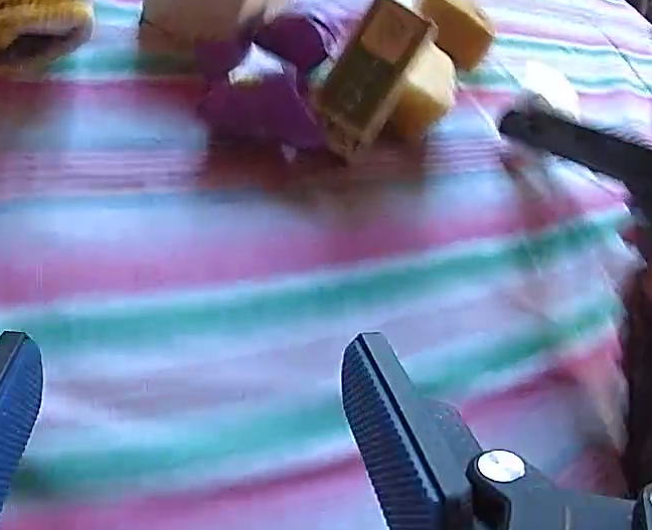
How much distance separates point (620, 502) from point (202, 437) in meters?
0.123

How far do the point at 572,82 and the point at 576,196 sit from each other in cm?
15.9

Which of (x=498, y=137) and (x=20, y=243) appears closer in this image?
(x=20, y=243)

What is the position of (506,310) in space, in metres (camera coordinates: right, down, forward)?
(0.081, 0.021, 0.267)

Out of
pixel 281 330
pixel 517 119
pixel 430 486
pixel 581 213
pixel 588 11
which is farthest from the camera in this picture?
pixel 588 11

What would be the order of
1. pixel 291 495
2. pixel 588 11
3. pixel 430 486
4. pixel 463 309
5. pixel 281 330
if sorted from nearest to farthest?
pixel 430 486 < pixel 291 495 < pixel 281 330 < pixel 463 309 < pixel 588 11

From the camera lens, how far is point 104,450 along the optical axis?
0.522 feet

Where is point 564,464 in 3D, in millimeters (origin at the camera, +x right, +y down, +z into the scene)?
(99, 81, 228)

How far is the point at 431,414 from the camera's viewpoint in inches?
3.79

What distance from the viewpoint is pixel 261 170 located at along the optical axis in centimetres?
25.4

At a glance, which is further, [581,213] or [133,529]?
[581,213]

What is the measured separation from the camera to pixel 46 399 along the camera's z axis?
0.524 feet

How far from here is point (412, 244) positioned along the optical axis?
26.6cm

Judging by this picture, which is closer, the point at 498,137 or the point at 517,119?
the point at 517,119

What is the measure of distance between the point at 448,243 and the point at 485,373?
0.065 metres

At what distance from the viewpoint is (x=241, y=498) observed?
6.64 inches

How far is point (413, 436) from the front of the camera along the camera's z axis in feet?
0.300

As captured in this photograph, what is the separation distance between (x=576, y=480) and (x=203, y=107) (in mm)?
213

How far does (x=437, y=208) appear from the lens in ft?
0.953

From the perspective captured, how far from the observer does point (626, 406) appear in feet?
0.857

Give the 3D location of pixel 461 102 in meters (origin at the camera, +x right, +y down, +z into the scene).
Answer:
(0.086, -0.096, 0.366)

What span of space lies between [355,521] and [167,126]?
0.561ft

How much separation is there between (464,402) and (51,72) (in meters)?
0.216
